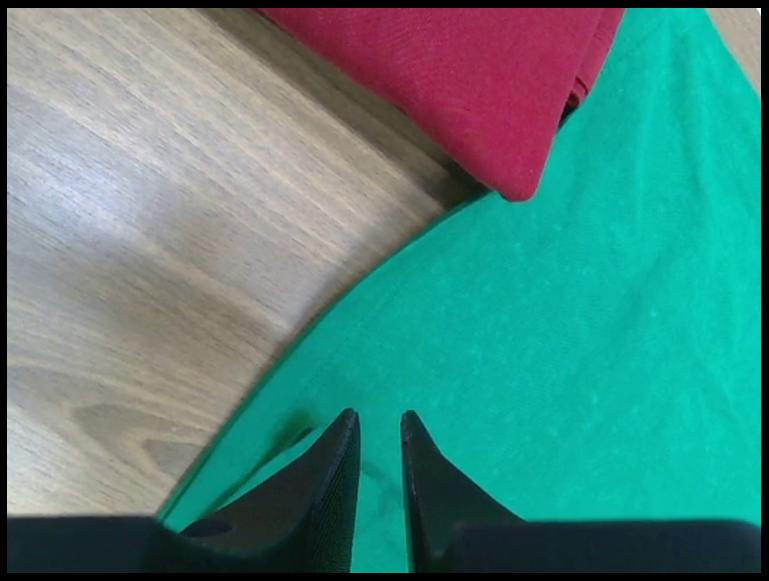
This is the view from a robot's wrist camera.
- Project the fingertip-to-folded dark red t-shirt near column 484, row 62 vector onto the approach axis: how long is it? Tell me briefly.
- About 3.6 inches along the axis.
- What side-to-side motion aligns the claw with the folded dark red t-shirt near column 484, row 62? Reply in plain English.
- 1.2 inches right to line up with the folded dark red t-shirt near column 484, row 62.
